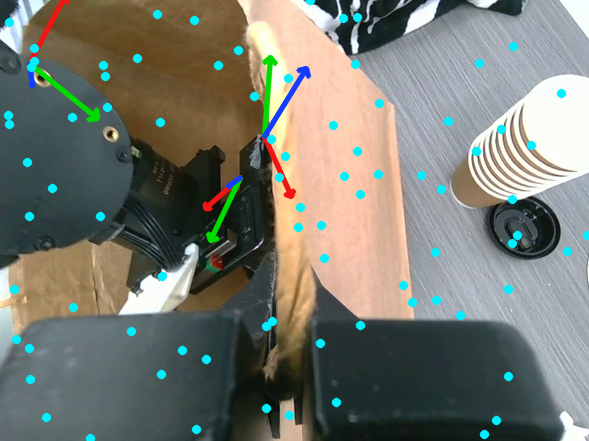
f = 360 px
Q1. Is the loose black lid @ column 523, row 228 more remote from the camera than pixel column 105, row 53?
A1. yep

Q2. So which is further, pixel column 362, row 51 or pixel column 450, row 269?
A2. pixel column 362, row 51

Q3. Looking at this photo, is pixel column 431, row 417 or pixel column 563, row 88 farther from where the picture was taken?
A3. pixel column 563, row 88

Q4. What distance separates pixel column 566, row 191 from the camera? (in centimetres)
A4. 49.7cm

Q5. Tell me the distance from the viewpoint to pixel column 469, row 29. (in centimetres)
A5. 56.1cm

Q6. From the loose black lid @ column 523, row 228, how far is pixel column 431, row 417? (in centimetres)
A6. 53.6cm

